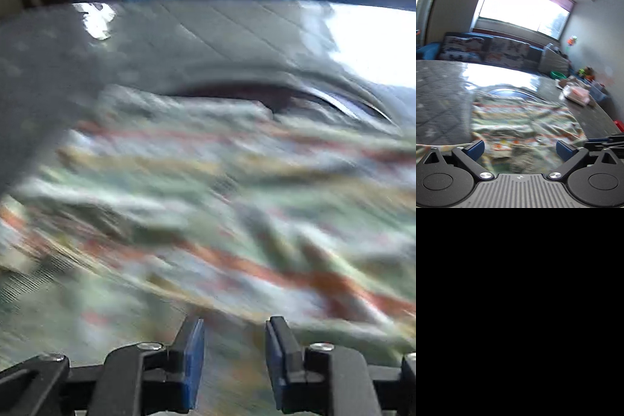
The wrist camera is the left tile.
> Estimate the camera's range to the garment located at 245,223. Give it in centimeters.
29.4
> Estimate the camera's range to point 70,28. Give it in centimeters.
65.1
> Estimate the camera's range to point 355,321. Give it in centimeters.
22.2
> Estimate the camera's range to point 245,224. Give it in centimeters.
29.2
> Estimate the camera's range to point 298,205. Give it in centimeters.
29.9
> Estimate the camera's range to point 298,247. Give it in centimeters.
26.9
